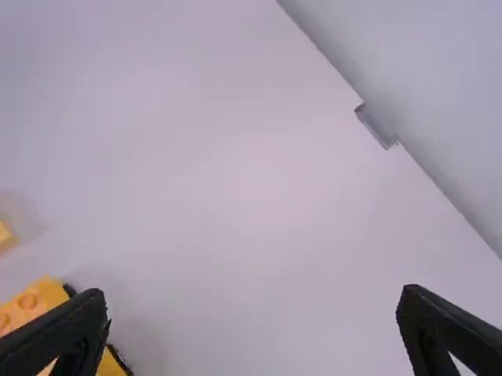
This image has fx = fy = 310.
Looking at this photo, what's the depth of the pale block near (7, 236) (millimeters)? Number only.
=> 195
In the photo, does the pale block near (7, 236) appear to the left of the hand? Reply YES or NO.
=> YES
